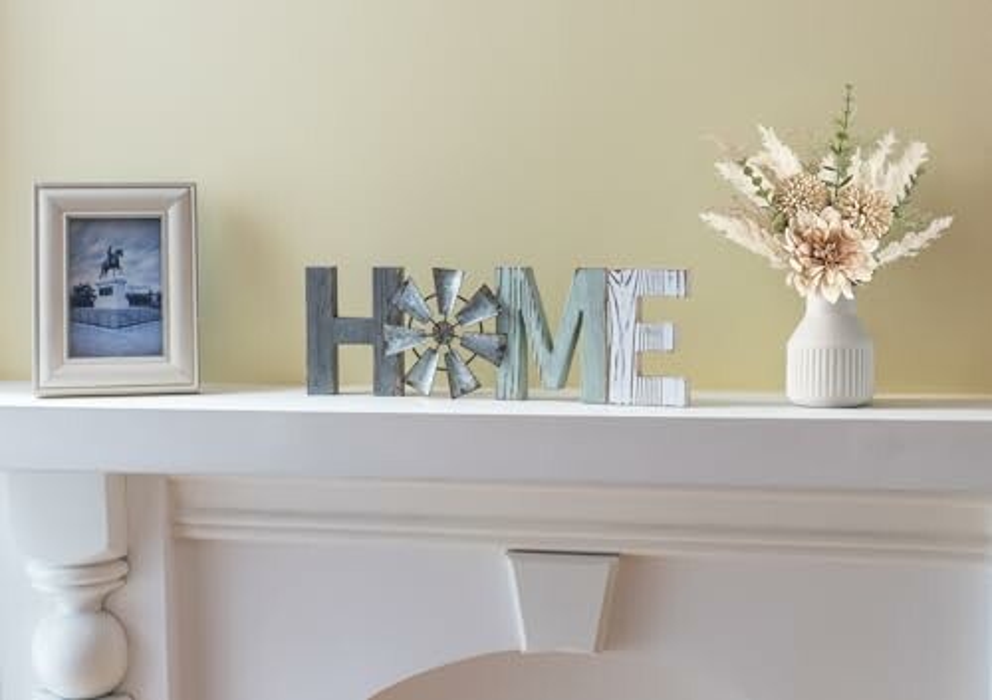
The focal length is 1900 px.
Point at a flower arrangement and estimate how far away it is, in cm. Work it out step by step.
Location: (828, 209)
Edges: (701, 215), (951, 219)
Span in pixels = sqrt((951 - 701)^2 + (219 - 215)^2) = 250 px
Physical span ≈ 25.9 cm
Distance from the camera = focal length * physical span / span in pixels = 1900 * 25.9 / 250 = 196.8 cm
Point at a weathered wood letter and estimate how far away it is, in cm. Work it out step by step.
Location: (641, 338)
Edges: (639, 270), (643, 405)
Span in pixels = sqrt((643 - 639)^2 + (405 - 270)^2) = 135 px
Physical span ≈ 14.1 cm
Distance from the camera = focal length * physical span / span in pixels = 1900 * 14.1 / 135 = 198.4 cm
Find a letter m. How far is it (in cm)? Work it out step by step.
Location: (562, 344)
Edges: (528, 268), (586, 401)
Span in pixels = sqrt((586 - 528)^2 + (401 - 268)^2) = 145 px
Physical span ≈ 15.5 cm
Distance from the camera = focal length * physical span / span in pixels = 1900 * 15.5 / 145 = 203.1 cm
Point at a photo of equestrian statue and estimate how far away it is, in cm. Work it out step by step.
Location: (116, 288)
Edges: (116, 219), (116, 355)
Span in pixels = 355 - 219 = 136 px
Physical span ≈ 15.2 cm
Distance from the camera = focal length * physical span / span in pixels = 1900 * 15.2 / 136 = 212.4 cm
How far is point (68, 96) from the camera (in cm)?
223.4
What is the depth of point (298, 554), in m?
2.111
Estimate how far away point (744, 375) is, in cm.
210.5
